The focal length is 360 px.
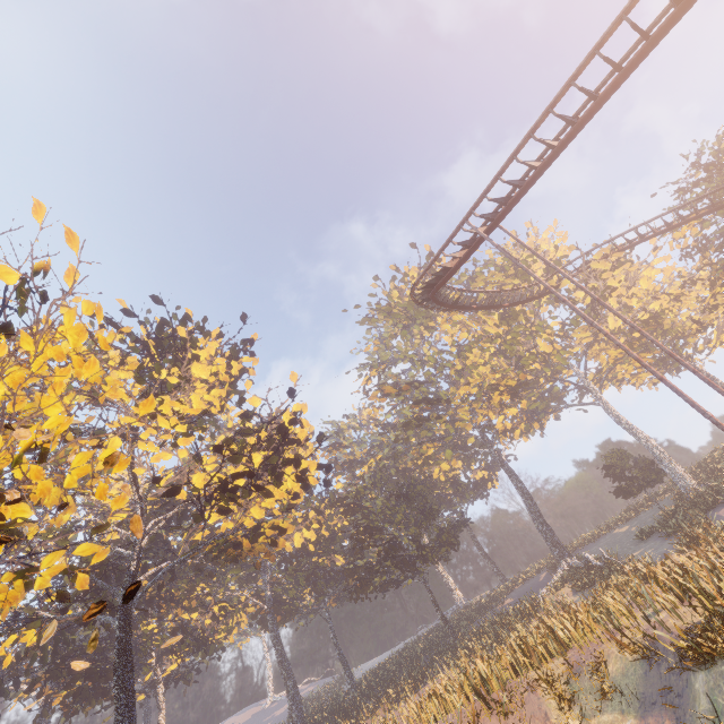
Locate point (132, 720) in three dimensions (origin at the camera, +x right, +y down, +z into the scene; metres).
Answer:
(-10.32, 16.13, 16.31)

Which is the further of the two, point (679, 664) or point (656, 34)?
point (656, 34)

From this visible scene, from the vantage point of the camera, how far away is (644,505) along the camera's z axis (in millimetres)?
38750

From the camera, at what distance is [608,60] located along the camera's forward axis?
38.6ft

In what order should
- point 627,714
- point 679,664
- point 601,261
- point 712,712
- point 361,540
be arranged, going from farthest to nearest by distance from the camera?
1. point 361,540
2. point 601,261
3. point 627,714
4. point 679,664
5. point 712,712

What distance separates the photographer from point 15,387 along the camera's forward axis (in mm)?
8539

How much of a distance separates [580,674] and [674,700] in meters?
3.41

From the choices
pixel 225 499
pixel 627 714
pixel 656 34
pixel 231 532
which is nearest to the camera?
pixel 627 714

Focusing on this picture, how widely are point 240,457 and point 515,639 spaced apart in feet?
64.4

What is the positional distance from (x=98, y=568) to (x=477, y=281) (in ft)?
141

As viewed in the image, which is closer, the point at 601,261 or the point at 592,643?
the point at 592,643

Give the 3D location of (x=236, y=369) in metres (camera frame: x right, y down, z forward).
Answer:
(-11.10, 0.65, 32.16)

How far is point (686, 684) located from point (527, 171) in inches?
715

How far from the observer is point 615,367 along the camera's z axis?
4078 cm

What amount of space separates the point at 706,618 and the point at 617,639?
3074 mm

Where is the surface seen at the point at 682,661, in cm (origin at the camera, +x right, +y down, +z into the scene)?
(784, 732, 885)

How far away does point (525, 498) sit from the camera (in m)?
40.1

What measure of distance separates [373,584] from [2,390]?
36.8 metres

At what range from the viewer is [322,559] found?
141 ft

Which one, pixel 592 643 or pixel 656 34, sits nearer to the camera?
pixel 656 34

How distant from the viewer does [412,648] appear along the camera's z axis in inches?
1671

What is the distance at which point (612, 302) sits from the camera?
3756cm

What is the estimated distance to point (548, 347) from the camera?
36844 millimetres
